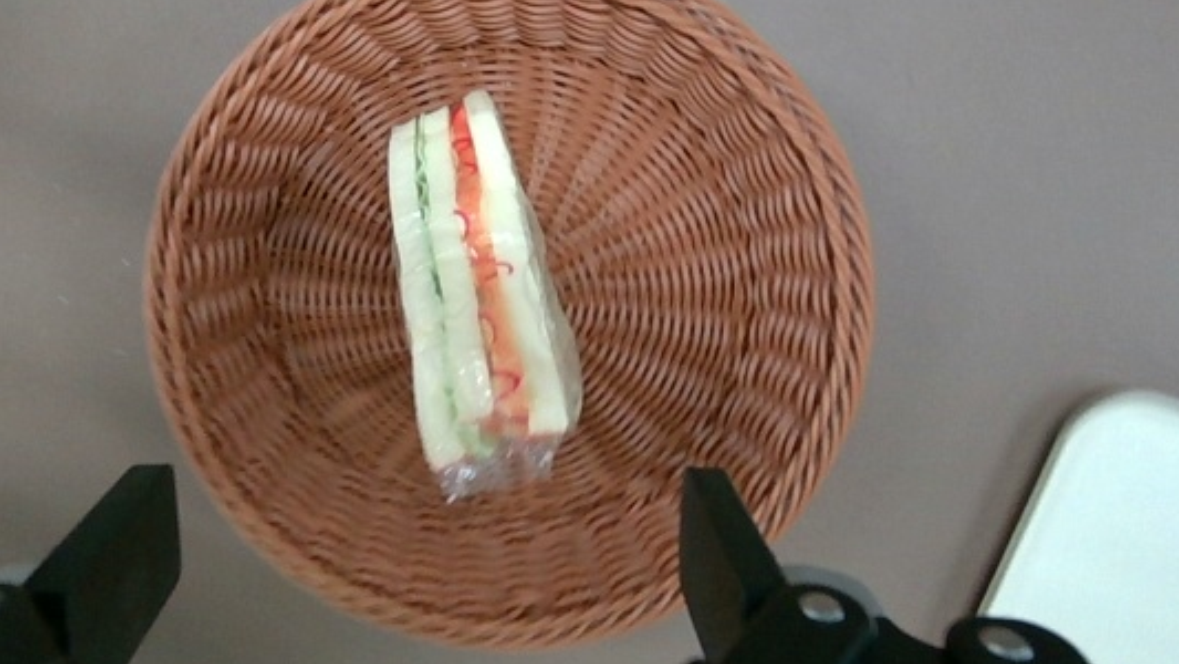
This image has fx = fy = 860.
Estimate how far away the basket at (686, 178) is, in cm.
35.1
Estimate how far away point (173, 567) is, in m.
0.151
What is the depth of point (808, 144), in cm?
32.7
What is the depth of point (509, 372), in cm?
28.3
